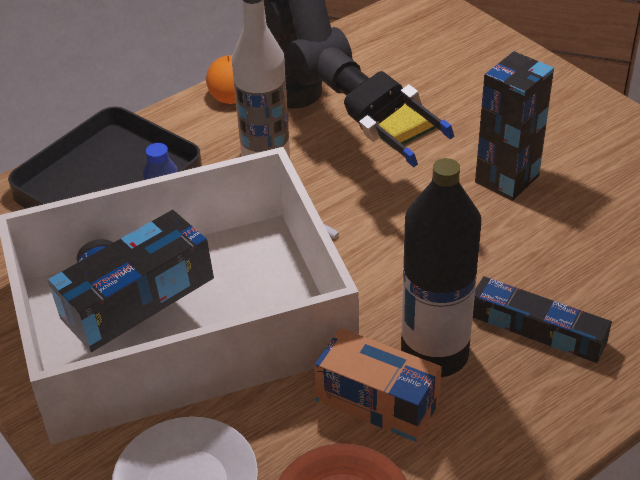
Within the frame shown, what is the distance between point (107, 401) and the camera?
1352mm

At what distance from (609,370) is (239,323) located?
1.558 feet

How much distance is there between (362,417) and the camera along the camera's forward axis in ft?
4.519

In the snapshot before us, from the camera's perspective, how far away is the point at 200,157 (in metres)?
1.714

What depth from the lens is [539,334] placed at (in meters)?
1.454

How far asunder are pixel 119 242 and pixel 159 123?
0.447 metres

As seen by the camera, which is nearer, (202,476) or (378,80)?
(202,476)

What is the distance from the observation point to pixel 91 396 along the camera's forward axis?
1336 mm

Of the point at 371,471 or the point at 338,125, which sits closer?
the point at 371,471

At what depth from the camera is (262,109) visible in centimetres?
164.3

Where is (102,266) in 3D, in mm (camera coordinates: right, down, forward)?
(-268, 33, 1390)

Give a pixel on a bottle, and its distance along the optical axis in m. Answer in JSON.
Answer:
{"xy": [440, 271], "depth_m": 1.295}

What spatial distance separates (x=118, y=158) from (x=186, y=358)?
1.682 feet

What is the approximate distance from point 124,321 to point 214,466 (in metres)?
0.213

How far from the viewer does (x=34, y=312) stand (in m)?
1.525

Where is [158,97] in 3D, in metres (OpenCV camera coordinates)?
(-0.495, -0.437, 3.454)

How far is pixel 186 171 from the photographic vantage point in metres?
1.548
